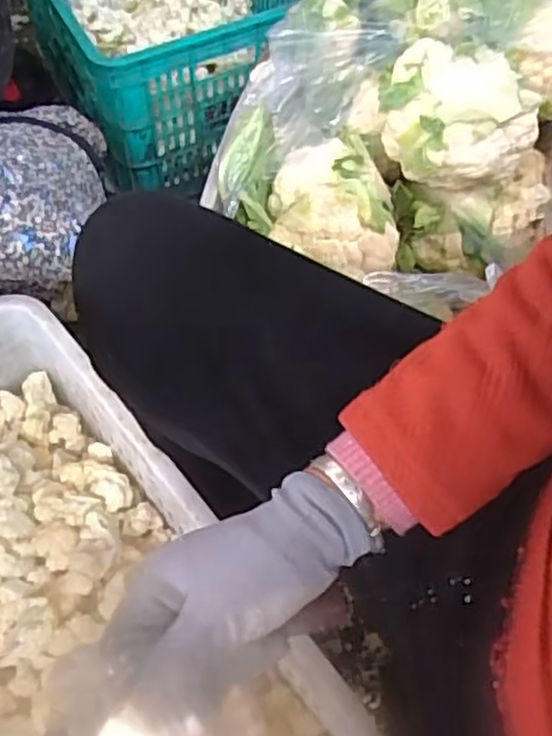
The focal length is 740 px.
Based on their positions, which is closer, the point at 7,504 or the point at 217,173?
the point at 7,504

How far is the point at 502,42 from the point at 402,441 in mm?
576

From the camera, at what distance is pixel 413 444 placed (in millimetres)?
356

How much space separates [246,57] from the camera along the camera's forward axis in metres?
1.07

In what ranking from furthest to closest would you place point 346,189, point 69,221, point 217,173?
1. point 217,173
2. point 346,189
3. point 69,221

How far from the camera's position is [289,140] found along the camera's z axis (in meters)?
0.78

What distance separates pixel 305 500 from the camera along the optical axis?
0.35m

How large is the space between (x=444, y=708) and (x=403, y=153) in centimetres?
54.9

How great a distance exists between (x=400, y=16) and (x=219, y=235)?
0.49 m

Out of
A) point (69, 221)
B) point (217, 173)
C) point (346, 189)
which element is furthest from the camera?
point (217, 173)

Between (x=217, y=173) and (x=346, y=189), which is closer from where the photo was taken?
(x=346, y=189)

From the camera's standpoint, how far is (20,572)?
63.5 cm

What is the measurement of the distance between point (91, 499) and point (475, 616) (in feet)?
1.26

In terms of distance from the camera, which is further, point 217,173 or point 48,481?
point 217,173

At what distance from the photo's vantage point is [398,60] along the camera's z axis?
794 mm

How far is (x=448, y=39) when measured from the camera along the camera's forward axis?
2.602 ft

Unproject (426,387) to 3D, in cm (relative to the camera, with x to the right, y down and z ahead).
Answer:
(7.3, 0.9, 36.7)

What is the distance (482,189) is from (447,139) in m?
0.11

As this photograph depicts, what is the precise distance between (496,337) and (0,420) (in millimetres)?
546

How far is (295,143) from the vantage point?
78.3cm

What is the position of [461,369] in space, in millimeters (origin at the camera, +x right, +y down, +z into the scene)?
(89, 0, 361)

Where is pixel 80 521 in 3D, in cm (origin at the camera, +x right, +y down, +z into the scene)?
(-17.7, 13.7, 66.1)

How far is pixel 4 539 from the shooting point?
2.097ft
